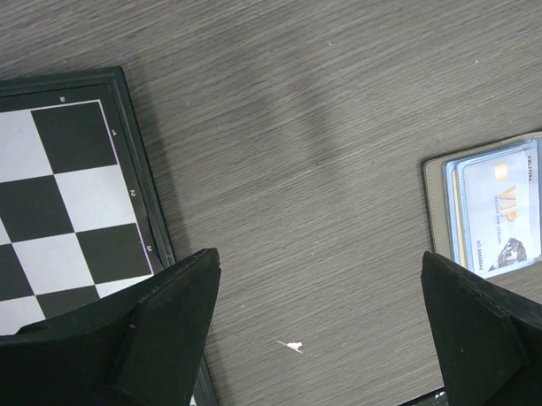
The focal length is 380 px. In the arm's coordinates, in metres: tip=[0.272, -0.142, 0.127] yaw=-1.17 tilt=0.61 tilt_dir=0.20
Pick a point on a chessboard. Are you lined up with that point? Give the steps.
Chessboard: at (61, 239)
Where the gripper would land, going straight down: (296, 190)
Error right in the image ≈ -0.140 m
Error up in the image ≈ -0.021 m
Image right, in the arm's axes = (cos(yaw), sin(yaw)) = (cos(-1.17), sin(-1.17)) = (0.390, -0.921)
Image up, in the arm's axes = (-sin(yaw), cos(yaw)) = (0.921, 0.390)
Move = error right × image right + error up × image up = -0.140 × (0.390, -0.921) + (-0.021) × (0.921, 0.390) = (-0.074, 0.121) m
Goal = tip + move = (0.272, -0.142) + (-0.074, 0.121) = (0.198, -0.021) m
Distance to move = √((-0.074)² + 0.121²) = 0.142 m
Lined up (within 0.02 m)? 0.142 ≥ 0.02, so no
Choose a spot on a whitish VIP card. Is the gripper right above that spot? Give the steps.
Whitish VIP card: at (501, 188)
Where the gripper would land, going straight down: (296, 190)
Error right in the image ≈ 0.142 m
Error up in the image ≈ 0.000 m
Image right, in the arm's axes = (cos(yaw), sin(yaw)) = (cos(-1.17), sin(-1.17)) = (0.390, -0.921)
Image up, in the arm's axes = (-sin(yaw), cos(yaw)) = (0.921, 0.390)
Move = error right × image right + error up × image up = 0.142 × (0.390, -0.921) + 0.000 × (0.921, 0.390) = (0.055, -0.131) m
Goal = tip + move = (0.272, -0.142) + (0.055, -0.131) = (0.327, -0.273) m
Distance to move = √(0.055² + (-0.131)²) = 0.142 m
Lined up (within 0.02 m)? 0.142 ≥ 0.02, so no
